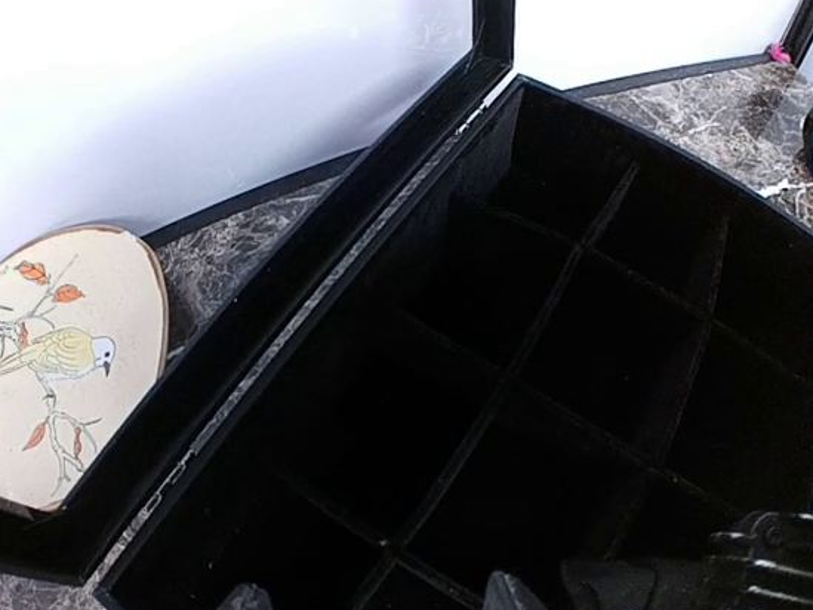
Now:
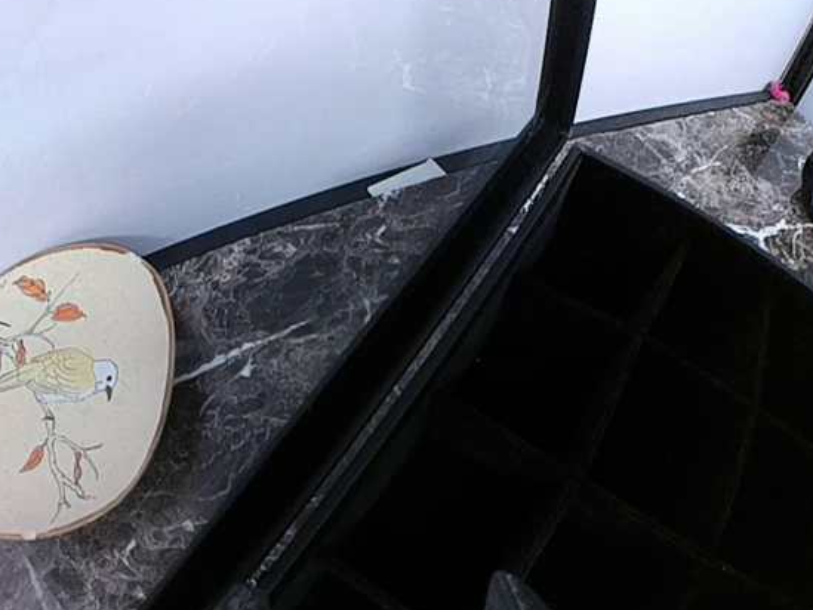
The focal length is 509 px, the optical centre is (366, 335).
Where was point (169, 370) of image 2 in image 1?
[163, 344]
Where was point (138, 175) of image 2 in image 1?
[130, 156]
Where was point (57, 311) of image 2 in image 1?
[57, 293]
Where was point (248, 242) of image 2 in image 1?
[241, 216]
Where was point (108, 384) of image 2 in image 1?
[106, 360]
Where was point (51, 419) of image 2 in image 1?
[51, 397]
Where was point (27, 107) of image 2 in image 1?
[18, 95]
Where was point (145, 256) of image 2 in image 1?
[142, 236]
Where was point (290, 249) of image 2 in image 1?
[283, 221]
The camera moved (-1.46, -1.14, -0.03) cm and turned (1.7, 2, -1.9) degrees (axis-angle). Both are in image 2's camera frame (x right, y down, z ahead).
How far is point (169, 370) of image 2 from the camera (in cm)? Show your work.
Same point in image 1: (163, 344)
Lens distortion: too large to triangulate
Depth by eye ≈ 26.2 cm
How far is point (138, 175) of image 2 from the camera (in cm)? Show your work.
Same point in image 1: (130, 156)
Lens distortion: too large to triangulate
Depth by eye ≈ 29.6 cm
